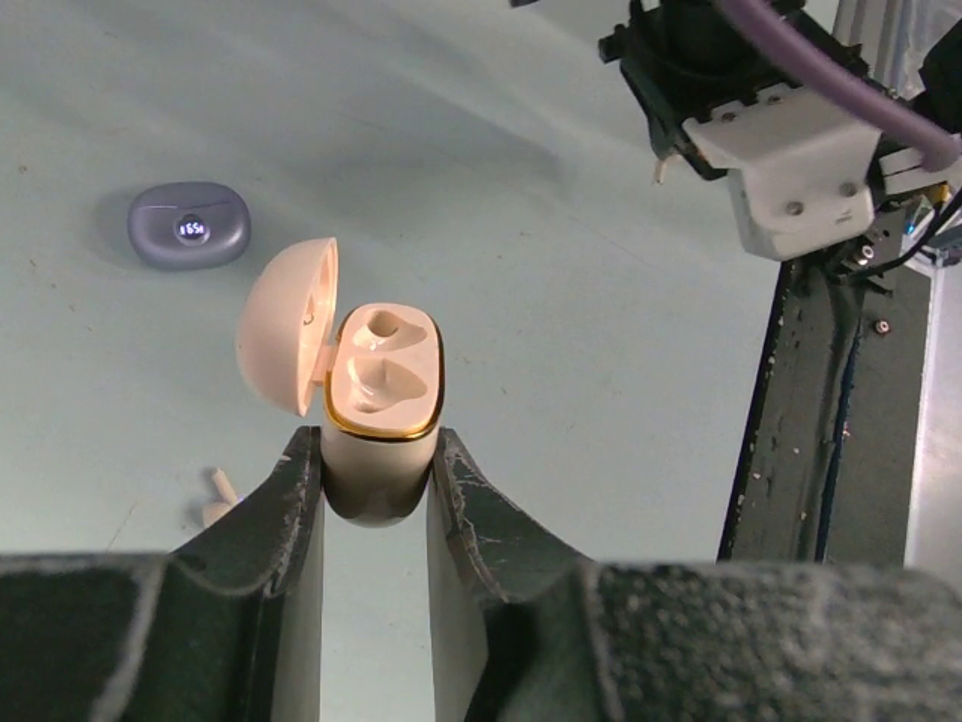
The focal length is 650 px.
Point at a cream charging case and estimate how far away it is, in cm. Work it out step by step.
Position in the image: (376, 367)
Edges: (276, 257), (426, 479)
Size in pixels = sqrt((426 - 276)**2 + (479 - 257)**2) = 268 px
Actual size ~ 5.1 cm
Distance from the camera = focal length * actual size / size in pixels = 650 * 5.1 / 268 = 12.4 cm
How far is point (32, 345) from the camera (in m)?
0.324
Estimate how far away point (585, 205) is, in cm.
43.8
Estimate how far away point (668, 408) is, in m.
0.405
